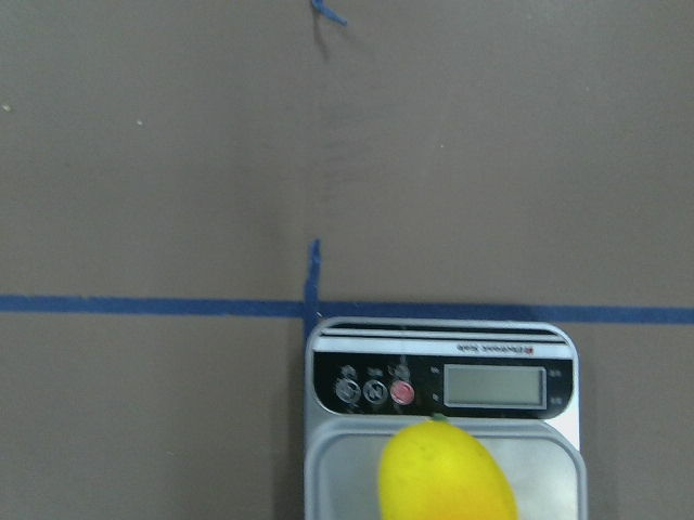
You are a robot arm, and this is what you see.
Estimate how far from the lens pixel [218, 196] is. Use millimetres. Around 296 millimetres
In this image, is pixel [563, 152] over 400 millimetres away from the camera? No
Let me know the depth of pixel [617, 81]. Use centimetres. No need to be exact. Around 30 centimetres
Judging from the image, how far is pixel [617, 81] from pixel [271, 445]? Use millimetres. Around 295 millimetres
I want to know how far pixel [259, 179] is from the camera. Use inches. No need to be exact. Around 12 inches
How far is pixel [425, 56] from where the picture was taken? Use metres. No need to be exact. Around 0.30 metres
